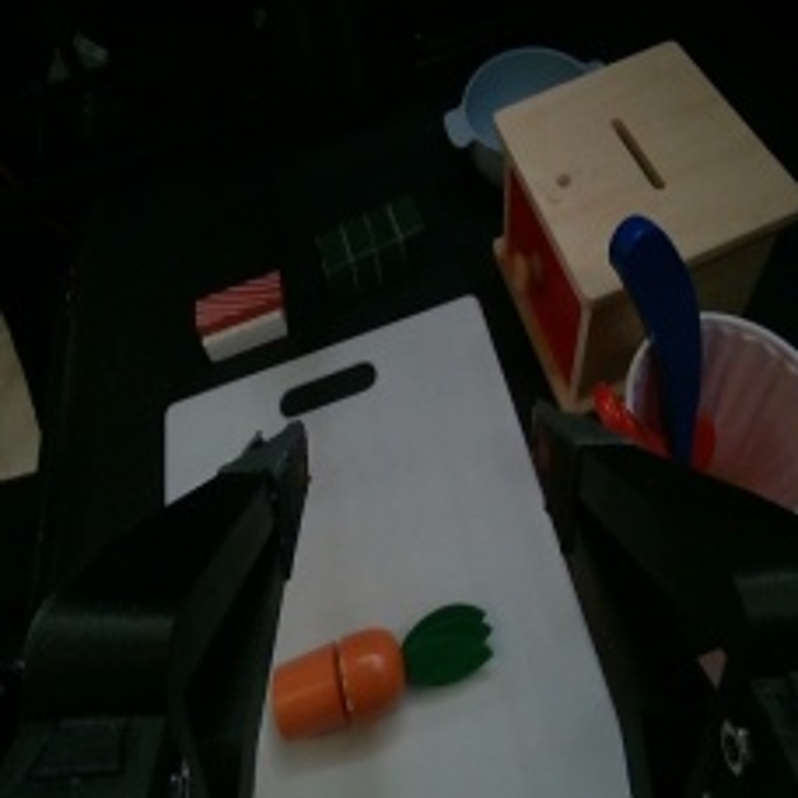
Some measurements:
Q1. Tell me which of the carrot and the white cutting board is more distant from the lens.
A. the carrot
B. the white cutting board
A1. B

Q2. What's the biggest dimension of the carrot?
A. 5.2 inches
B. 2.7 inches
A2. A

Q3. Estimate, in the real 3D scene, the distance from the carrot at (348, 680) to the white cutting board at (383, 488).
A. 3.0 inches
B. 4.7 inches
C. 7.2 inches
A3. B

